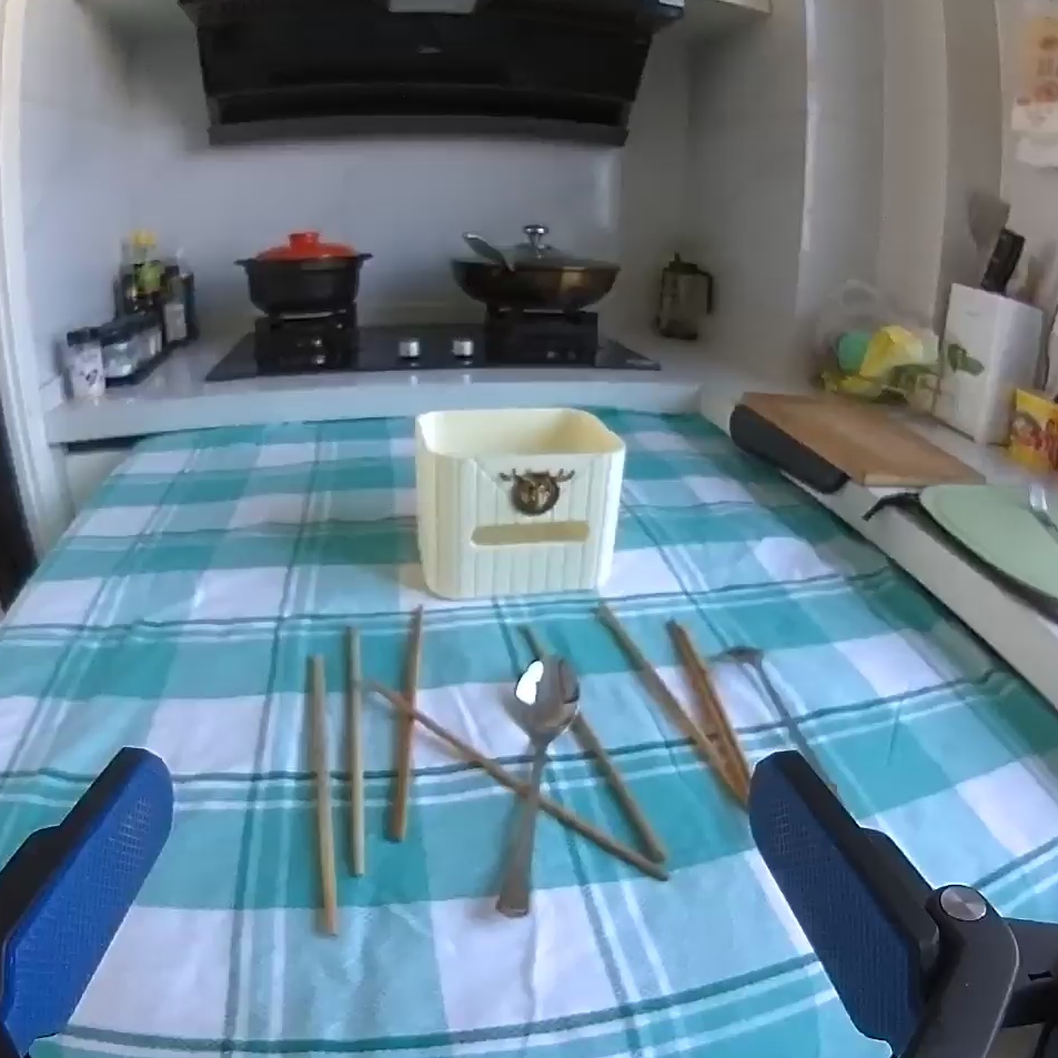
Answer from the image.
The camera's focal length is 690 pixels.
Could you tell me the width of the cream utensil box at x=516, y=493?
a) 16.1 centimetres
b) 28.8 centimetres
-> a
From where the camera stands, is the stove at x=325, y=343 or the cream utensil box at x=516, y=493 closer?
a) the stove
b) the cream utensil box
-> b
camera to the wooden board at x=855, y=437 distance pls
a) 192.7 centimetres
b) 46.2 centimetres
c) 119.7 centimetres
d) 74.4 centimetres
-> d
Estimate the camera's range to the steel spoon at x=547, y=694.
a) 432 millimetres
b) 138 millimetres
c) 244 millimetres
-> a
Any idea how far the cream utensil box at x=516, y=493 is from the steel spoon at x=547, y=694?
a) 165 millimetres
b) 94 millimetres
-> a
